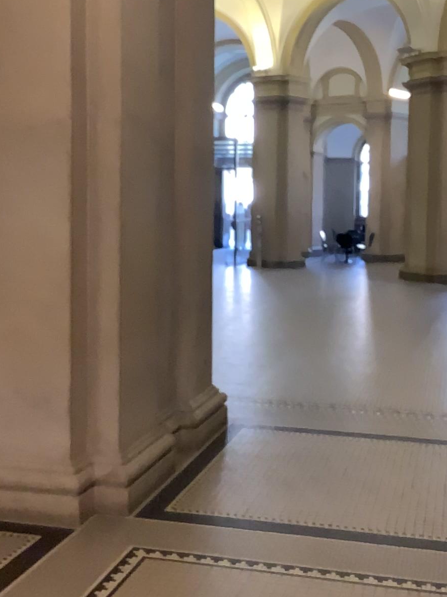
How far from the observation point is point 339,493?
4.41 meters

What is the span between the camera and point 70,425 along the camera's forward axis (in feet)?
14.0

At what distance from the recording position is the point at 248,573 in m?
3.53

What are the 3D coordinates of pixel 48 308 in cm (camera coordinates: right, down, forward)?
(-87, 5, 410)

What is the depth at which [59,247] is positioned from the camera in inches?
159

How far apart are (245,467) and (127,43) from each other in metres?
2.46

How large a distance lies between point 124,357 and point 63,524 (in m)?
0.92

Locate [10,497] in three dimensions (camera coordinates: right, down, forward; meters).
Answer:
(-1.05, 0.98, 4.17)

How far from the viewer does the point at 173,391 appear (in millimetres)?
5027

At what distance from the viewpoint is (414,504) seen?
4264mm

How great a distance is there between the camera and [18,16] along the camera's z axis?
396cm

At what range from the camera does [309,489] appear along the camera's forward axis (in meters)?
4.46

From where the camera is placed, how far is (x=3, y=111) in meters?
4.06

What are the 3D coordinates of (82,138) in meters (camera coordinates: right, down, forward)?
(-0.71, -0.81, 4.09)
